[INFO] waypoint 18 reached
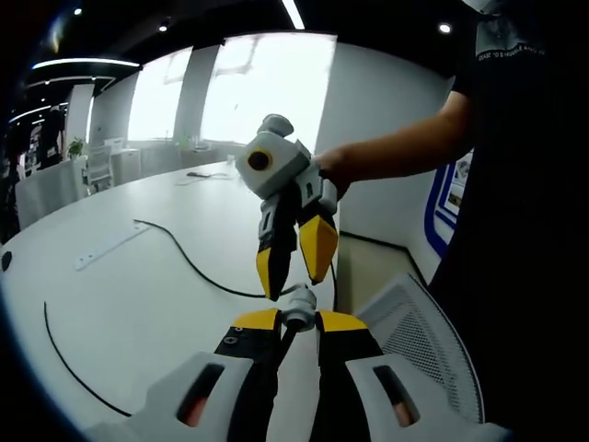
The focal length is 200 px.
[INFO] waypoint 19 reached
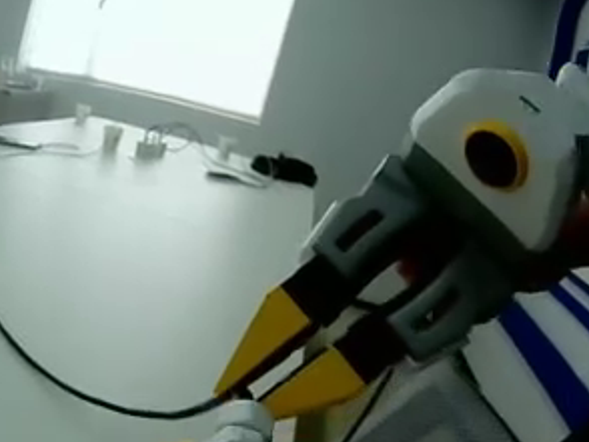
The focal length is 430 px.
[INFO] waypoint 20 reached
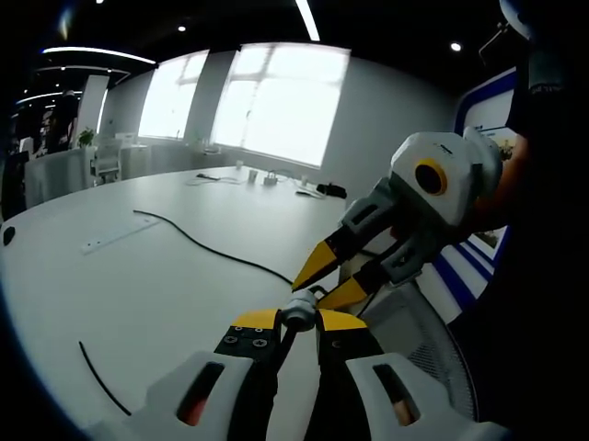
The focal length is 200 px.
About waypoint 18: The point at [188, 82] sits two hundred thirty-two centimetres from the camera.
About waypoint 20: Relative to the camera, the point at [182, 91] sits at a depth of two hundred sixty-four centimetres.
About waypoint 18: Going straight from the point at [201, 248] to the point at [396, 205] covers two hundred thirty-two centimetres.
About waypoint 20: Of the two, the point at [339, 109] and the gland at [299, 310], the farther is the point at [339, 109].
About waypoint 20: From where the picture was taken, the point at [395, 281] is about fourteen centimetres away.
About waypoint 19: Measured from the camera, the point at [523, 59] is two hundred eleven centimetres away.
